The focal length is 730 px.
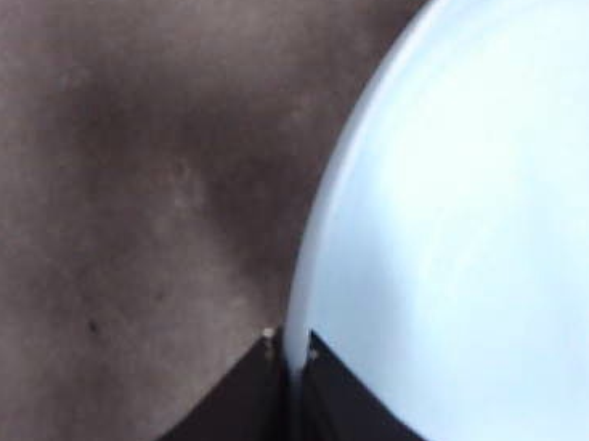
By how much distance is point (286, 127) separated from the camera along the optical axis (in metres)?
0.326

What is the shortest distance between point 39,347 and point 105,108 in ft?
0.347

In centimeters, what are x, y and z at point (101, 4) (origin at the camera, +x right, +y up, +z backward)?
(-8.8, 10.0, -33.3)

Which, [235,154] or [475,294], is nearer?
[475,294]

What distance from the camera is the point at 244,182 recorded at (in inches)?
12.50

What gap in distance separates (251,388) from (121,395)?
20.0cm

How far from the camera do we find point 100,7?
0.333 metres

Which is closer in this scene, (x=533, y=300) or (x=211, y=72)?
(x=533, y=300)

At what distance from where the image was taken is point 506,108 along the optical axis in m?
0.164

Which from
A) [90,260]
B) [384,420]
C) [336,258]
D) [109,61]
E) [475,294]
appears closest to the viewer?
[384,420]

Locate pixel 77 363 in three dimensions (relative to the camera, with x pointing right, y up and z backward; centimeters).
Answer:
(-8.7, -5.7, -29.2)

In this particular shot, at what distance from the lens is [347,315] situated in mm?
150

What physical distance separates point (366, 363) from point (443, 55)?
6.7 cm

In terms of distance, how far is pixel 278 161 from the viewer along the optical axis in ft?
1.054

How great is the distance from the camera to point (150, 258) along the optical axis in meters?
0.305

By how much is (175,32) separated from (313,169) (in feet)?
0.296

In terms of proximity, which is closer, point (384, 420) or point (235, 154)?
point (384, 420)

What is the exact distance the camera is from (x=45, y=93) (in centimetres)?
31.9

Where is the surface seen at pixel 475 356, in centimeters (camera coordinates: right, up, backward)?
(4.2, -3.1, -16.8)

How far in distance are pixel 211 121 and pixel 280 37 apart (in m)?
0.053

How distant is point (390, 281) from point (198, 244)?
0.164 m

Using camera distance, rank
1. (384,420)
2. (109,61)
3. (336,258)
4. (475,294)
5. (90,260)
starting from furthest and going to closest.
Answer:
(109,61)
(90,260)
(475,294)
(336,258)
(384,420)

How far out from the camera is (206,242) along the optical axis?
30.9cm
